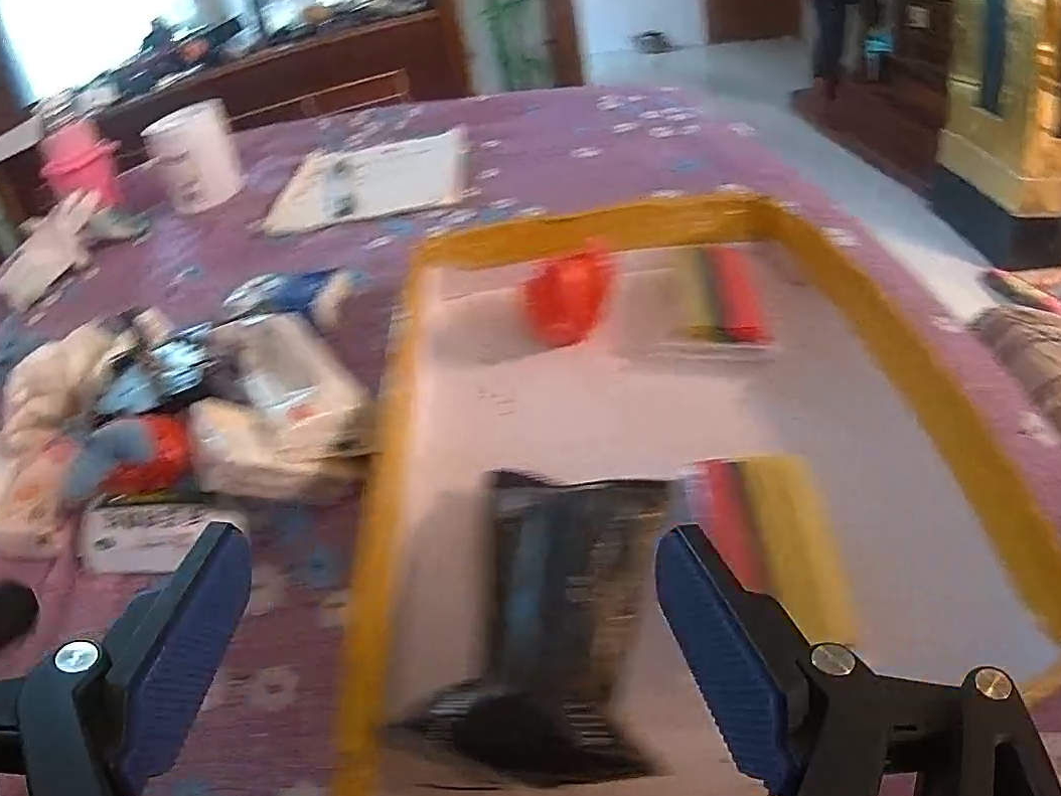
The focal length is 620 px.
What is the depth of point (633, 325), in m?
0.320
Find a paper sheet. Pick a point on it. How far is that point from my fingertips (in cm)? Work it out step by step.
Where the fingertips would meet: pixel (455, 533), depth: about 12.9 cm
Paper sheet: pixel (374, 178), depth: about 57.6 cm
Forward = object depth - fingertip depth = 57.6 - 12.9 = 44.7 cm
Right of the fingertips: about -7.4 cm
Down from the fingertips: about -21.4 cm
Straight-line distance = sqrt(forward^2 + right^2 + down^2) = sqrt(44.7^2 + (-7.4)^2 + (-21.4)^2) = 50.1 cm
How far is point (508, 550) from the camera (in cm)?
19.5
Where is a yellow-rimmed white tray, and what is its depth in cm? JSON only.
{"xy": [954, 413], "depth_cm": 18.6}
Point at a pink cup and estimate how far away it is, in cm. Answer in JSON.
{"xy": [85, 162], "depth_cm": 59.6}
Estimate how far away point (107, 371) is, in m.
0.331
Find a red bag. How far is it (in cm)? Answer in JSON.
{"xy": [567, 292], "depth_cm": 29.4}
